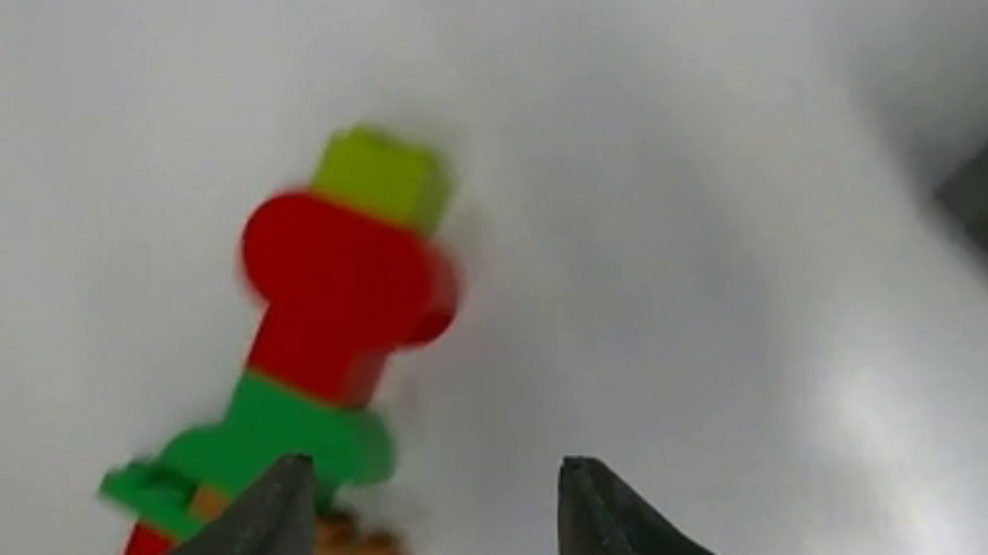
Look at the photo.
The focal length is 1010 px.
The remaining forward travel before the fingers are even with the yellow-green lego @ (375, 174) is 0.145 m.
For the fingers to line up with the yellow-green lego @ (375, 174), the hand should shift 0.019 m to the left.
